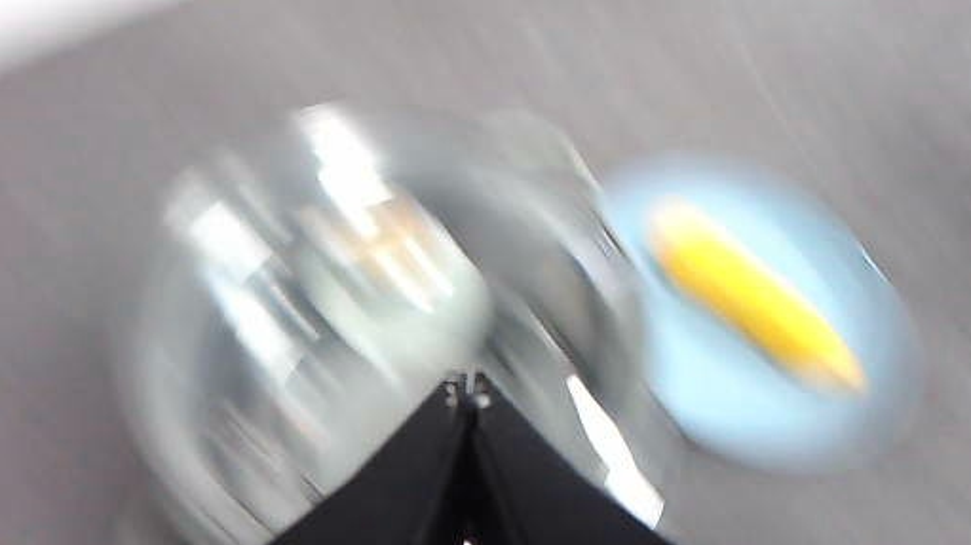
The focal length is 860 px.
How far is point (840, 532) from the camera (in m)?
0.482
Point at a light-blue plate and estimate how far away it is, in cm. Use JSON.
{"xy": [732, 401], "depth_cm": 53.0}
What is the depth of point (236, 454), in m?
0.401
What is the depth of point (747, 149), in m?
0.682
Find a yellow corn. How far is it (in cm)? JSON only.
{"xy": [707, 264], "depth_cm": 56.3}
